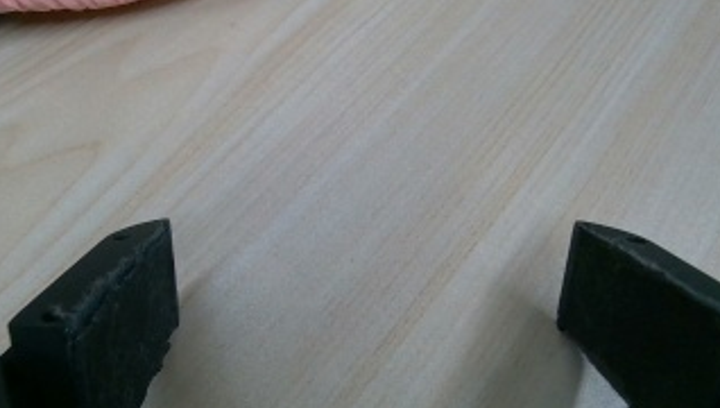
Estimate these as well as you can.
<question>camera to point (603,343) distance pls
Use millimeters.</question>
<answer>82 millimeters from the camera.</answer>
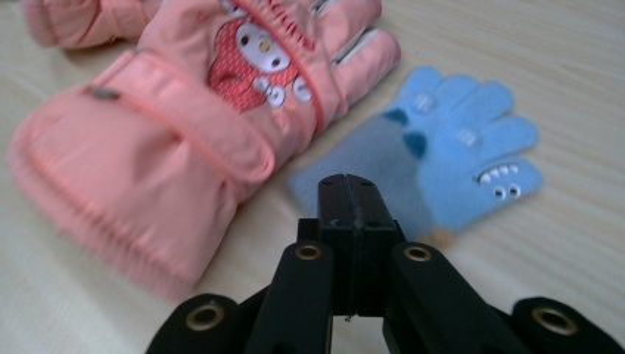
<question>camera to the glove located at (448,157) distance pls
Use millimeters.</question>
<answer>159 millimeters from the camera.</answer>
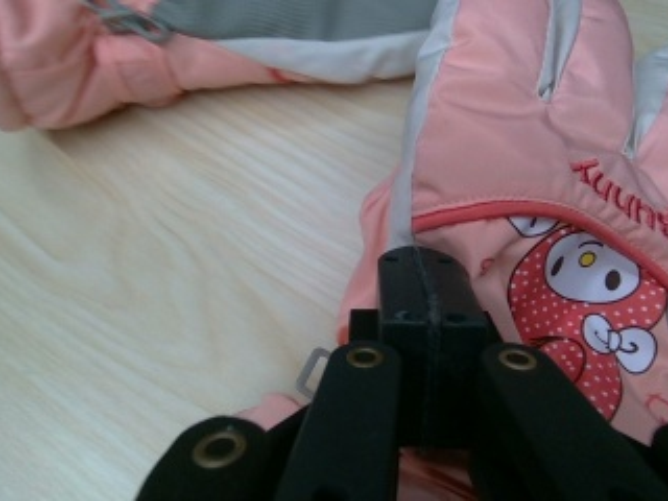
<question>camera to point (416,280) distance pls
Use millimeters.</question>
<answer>90 millimeters from the camera.</answer>
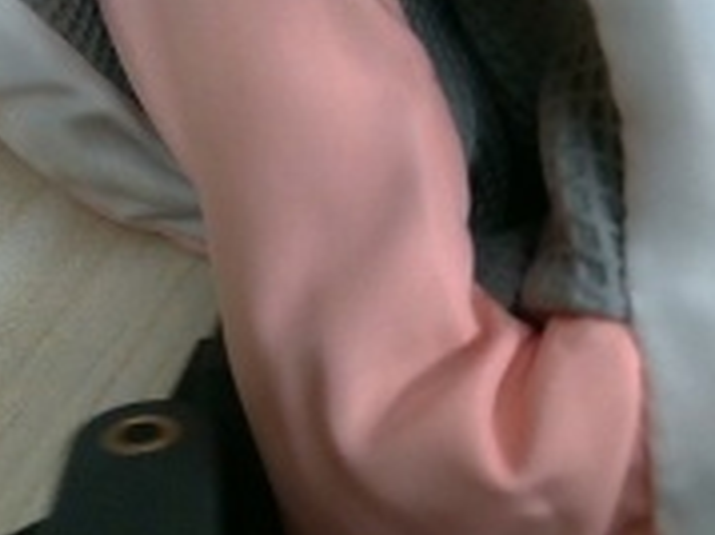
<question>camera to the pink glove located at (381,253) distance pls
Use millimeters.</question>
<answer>68 millimeters from the camera.</answer>
